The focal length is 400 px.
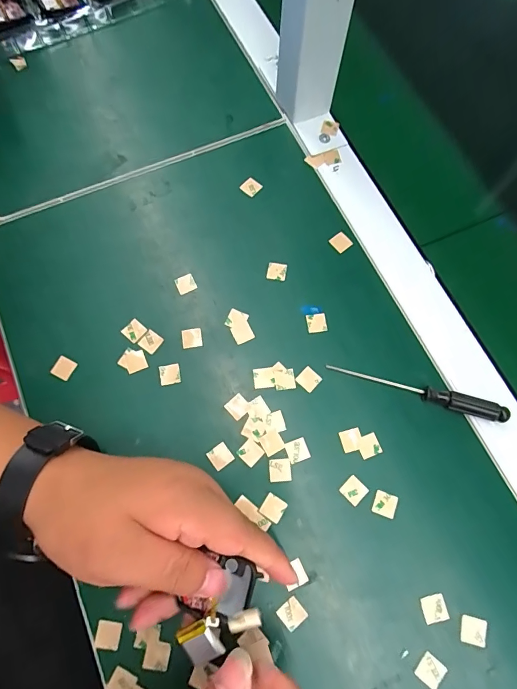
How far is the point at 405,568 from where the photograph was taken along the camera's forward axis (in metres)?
0.269

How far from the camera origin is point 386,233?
0.387 m

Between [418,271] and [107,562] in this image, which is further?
[418,271]

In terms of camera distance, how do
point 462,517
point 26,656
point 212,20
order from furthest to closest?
point 212,20, point 462,517, point 26,656

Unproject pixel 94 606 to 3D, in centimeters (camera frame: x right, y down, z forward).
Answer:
(-10.7, 17.1, 26.1)

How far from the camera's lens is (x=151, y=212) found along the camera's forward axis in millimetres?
352

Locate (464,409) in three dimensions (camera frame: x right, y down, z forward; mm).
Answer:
(150, 47, 292)

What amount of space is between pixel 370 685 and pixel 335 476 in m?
0.125

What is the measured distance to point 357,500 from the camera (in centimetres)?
28.3

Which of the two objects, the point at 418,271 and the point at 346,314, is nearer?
the point at 346,314

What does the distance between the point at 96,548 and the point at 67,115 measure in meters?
0.388

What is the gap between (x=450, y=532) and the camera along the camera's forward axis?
0.276m

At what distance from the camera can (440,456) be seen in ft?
0.950

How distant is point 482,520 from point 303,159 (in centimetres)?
32.8

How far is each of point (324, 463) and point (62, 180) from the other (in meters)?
0.330

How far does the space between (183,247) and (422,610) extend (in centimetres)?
31.8

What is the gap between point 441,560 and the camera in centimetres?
27.1

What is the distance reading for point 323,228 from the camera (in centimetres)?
34.8

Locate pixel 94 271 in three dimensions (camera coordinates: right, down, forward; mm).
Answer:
(-140, -62, 342)

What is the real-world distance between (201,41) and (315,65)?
0.156m

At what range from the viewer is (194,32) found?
16.45 inches

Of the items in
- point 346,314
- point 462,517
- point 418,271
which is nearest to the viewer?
point 462,517

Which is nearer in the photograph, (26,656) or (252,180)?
(26,656)
